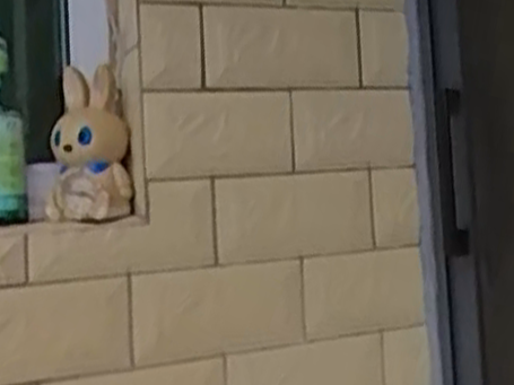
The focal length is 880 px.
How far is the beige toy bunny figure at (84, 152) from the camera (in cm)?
100.8
